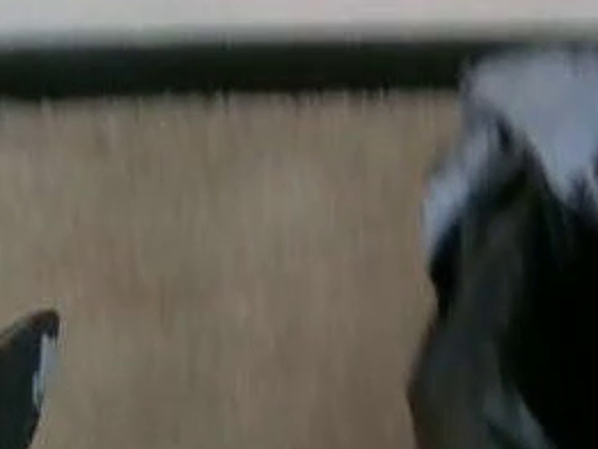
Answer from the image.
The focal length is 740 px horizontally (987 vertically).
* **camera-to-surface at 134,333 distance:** 21.2 inches
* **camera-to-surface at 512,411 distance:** 9.4 inches
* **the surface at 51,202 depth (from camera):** 22.5 inches
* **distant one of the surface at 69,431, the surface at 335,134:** the surface at 335,134
